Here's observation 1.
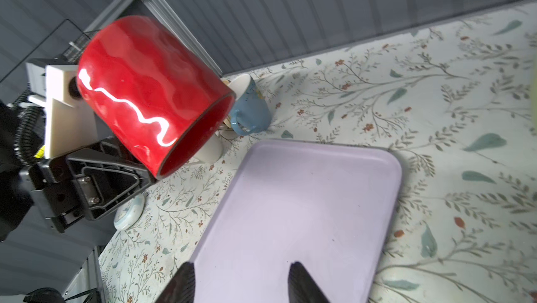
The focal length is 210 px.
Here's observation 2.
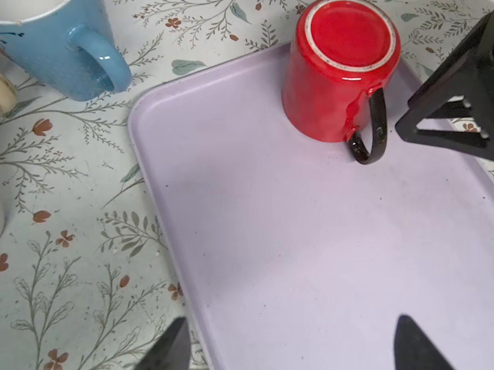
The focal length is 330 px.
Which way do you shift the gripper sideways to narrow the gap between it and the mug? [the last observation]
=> right
